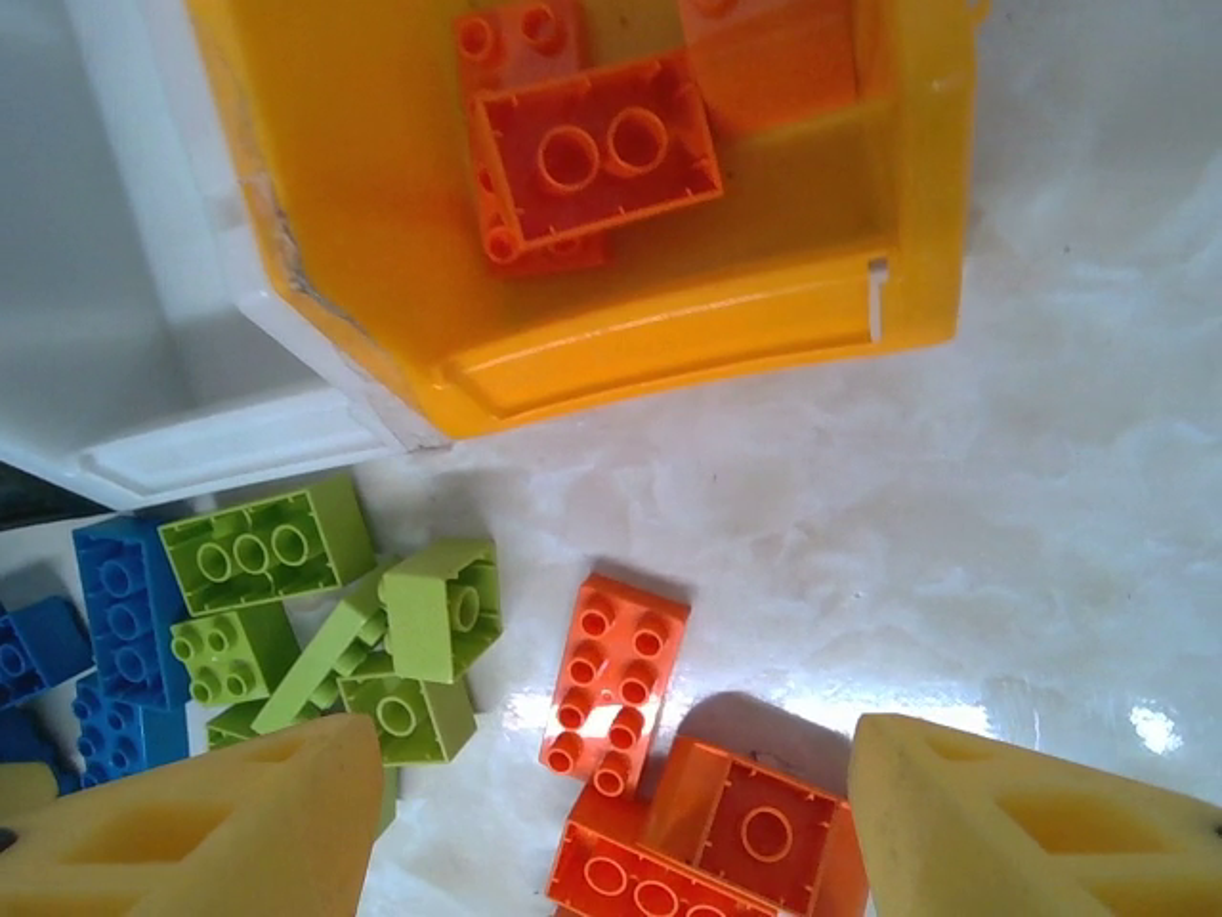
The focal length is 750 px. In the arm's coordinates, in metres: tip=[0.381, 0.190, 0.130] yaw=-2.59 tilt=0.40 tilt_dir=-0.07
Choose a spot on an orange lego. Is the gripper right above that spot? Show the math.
Orange lego: pixel (625, 635)
Going straight down, the gripper lands at: (756, 507)
Gap right in the image ≈ -0.034 m
Gap up in the image ≈ -0.038 m
Image right, in the arm's axes = (cos(yaw), sin(yaw)) = (cos(-2.59), sin(-2.59)) = (-0.852, -0.524)
Image up, in the arm's axes = (-sin(yaw), cos(yaw)) = (0.524, -0.852)
Move = gap right × image right + gap up × image up = -0.034 × (-0.852, -0.524) + (-0.038) × (0.524, -0.852) = (0.009, 0.050) m
Goal = tip + move = (0.381, 0.190) + (0.009, 0.050) = (0.390, 0.240) m
Length of the move = √(0.009² + 0.050²) = 0.051 m
Lined up (within 0.02 m)? 0.051 ≥ 0.02, so no
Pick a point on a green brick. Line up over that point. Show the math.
Green brick: pixel (298, 543)
Going straight down, the gripper lands at: (756, 507)
Gap right in the image ≈ -0.138 m
Gap up in the image ≈ -0.018 m
Image right, in the arm's axes = (cos(yaw), sin(yaw)) = (cos(-2.59), sin(-2.59)) = (-0.852, -0.524)
Image up, in the arm's axes = (-sin(yaw), cos(yaw)) = (0.524, -0.852)
Move = gap right × image right + gap up × image up = -0.138 × (-0.852, -0.524) + (-0.018) × (0.524, -0.852) = (0.108, 0.088) m
Goal = tip + move = (0.381, 0.190) + (0.108, 0.088) = (0.489, 0.278) m
Length of the move = √(0.108² + 0.088²) = 0.139 m
Lined up to begin with (within 0.02 m)? 0.139 ≥ 0.02, so no
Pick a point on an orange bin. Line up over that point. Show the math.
Orange bin: pixel (825, 256)
Going straight down, the gripper lands at: (756, 507)
Gap right in the image ≈ 0.016 m
Gap up in the image ≈ 0.063 m
Image right, in the arm's axes = (cos(yaw), sin(yaw)) = (cos(-2.59), sin(-2.59)) = (-0.852, -0.524)
Image up, in the arm's axes = (-sin(yaw), cos(yaw)) = (0.524, -0.852)
Move = gap right × image right + gap up × image up = 0.016 × (-0.852, -0.524) + 0.063 × (0.524, -0.852) = (0.019, -0.062) m
Goal = tip + move = (0.381, 0.190) + (0.019, -0.062) = (0.400, 0.128) m
Length of the move = √(0.019² + (-0.062)²) = 0.065 m
Lined up to begin with (within 0.02 m)? 0.065 ≥ 0.02, so no
